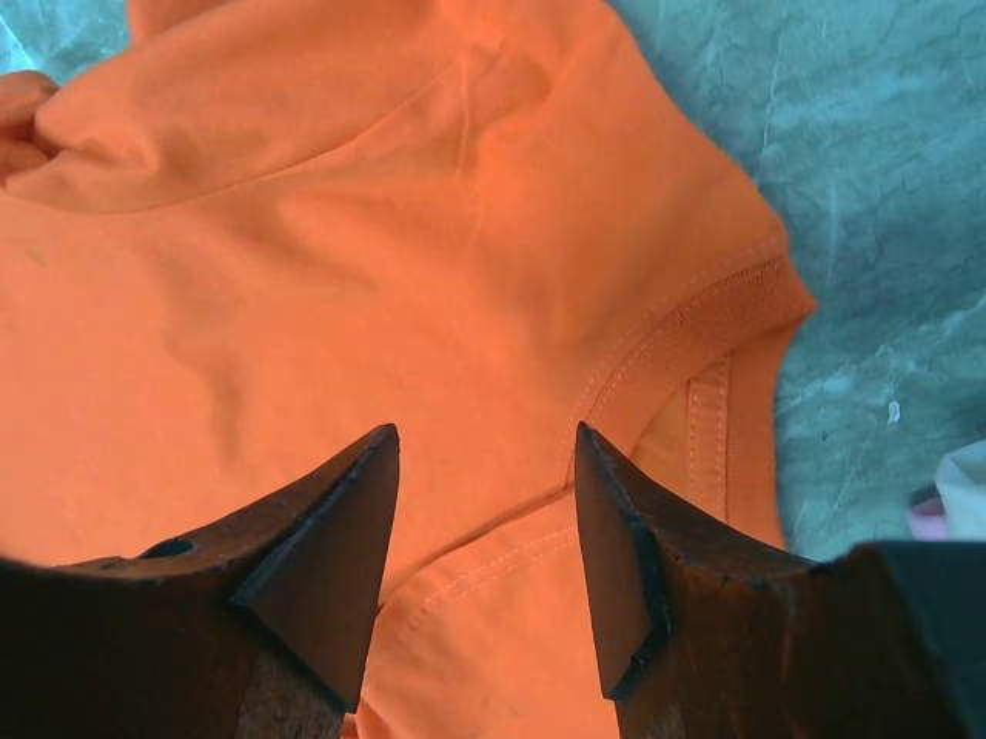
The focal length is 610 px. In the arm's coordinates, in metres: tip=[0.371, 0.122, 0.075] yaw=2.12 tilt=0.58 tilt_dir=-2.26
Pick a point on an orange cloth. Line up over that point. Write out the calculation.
Orange cloth: at (302, 224)
Going straight down, the gripper lands at: (530, 363)
Offset right in the picture: about -0.079 m
Offset up in the picture: about 0.046 m
Picture right, in the arm's axes = (cos(yaw), sin(yaw)) = (cos(2.12), sin(2.12)) = (-0.522, 0.853)
Picture up, in the arm's axes = (-sin(yaw), cos(yaw)) = (-0.853, -0.522)
Move = offset right * picture right + offset up * picture up = -0.079 * (-0.522, 0.853) + 0.046 * (-0.853, -0.522) = (0.002, -0.091) m
Target = tip + move = (0.371, 0.122) + (0.002, -0.091) = (0.373, 0.031) m
Length of the move = sqrt(0.002^2 + (-0.091)^2) = 0.091 m
Lined up before moving (within 0.02 m)? 0.091 >= 0.02, so no
